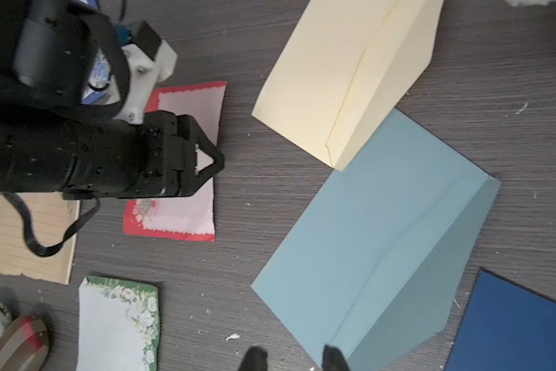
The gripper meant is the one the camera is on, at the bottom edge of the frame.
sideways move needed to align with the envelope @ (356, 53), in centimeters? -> right by 5 centimeters
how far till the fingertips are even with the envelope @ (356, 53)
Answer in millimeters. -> 298 millimeters
